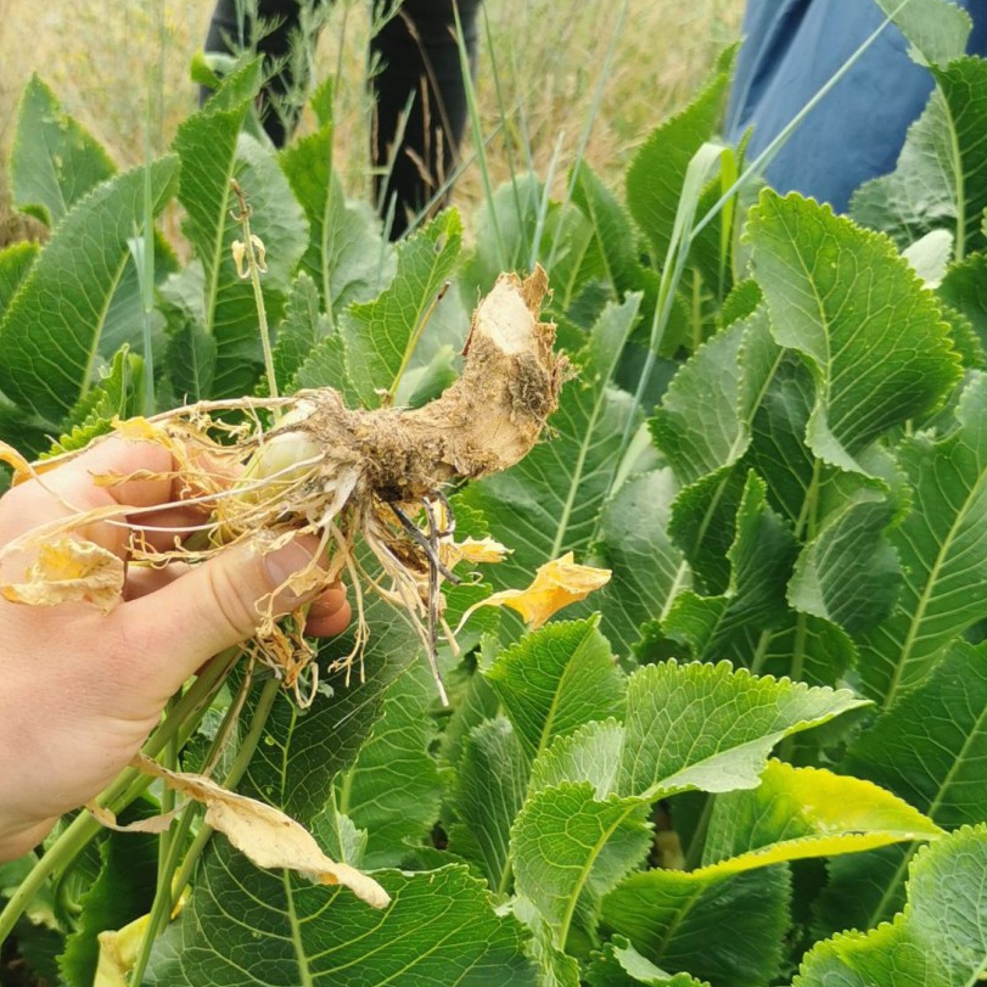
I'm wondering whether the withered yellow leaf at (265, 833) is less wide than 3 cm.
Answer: yes
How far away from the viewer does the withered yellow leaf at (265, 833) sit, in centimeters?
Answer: 76.1
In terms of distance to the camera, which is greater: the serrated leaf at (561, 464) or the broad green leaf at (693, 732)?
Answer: serrated leaf
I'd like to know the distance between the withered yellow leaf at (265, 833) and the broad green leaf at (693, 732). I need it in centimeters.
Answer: 14.5
